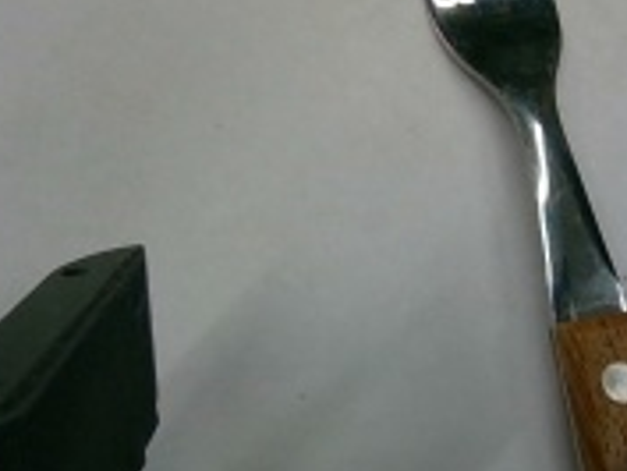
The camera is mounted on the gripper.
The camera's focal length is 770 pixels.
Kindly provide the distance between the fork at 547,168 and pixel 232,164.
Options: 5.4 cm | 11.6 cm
5.4 cm

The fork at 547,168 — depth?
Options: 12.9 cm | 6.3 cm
12.9 cm

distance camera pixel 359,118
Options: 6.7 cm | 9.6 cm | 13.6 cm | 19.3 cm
13.6 cm

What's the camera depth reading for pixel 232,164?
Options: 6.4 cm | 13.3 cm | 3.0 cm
13.3 cm

